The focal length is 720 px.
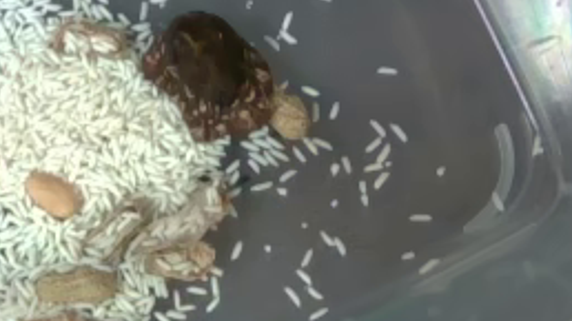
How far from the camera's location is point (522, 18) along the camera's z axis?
0.257 m

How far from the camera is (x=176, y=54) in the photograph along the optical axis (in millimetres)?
222

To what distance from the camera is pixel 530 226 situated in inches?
9.88

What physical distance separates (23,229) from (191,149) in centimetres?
6.0

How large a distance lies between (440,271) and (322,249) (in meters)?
0.040

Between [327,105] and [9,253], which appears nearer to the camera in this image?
[9,253]

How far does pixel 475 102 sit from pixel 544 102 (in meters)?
0.024

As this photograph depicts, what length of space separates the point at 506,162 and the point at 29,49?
16.4 centimetres

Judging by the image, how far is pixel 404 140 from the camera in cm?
24.8

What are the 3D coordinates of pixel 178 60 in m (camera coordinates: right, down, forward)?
(-0.034, -0.031, 0.222)

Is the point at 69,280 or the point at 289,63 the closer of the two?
the point at 69,280

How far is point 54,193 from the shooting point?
22.4 centimetres

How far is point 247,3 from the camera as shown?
9.65 inches

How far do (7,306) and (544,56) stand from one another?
197 millimetres

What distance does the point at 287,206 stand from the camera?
0.238 m

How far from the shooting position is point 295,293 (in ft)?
0.772

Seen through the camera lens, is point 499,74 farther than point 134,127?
Yes

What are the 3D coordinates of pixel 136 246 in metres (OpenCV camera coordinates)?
(-0.048, 0.028, 0.225)

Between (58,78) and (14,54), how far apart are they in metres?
0.017

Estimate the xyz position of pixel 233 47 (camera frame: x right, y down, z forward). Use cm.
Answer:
(-1.7, -3.5, 22.4)

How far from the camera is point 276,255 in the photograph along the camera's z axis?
0.774ft
